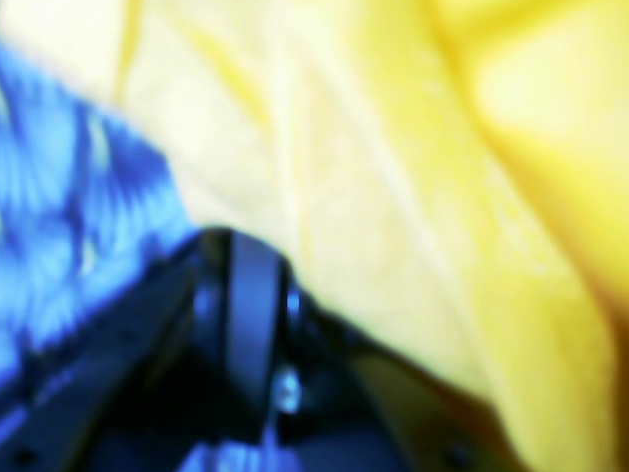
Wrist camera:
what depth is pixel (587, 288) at About 9.5 cm from the camera.
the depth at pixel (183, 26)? It's roughly 9.3 cm from the lens.
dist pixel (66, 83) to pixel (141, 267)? Just about 3.8 cm.
